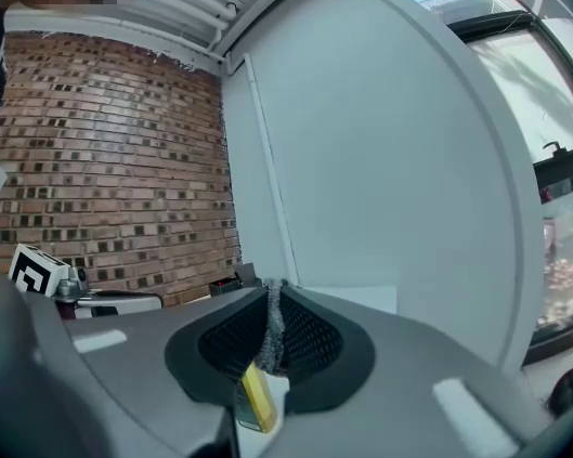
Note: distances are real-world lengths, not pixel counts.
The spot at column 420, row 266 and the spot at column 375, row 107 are 0.571 m apart.
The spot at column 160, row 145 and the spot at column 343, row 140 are 0.931 m apart.
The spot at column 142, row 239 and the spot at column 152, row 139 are 0.542 m apart.
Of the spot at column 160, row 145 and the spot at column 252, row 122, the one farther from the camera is the spot at column 252, row 122.
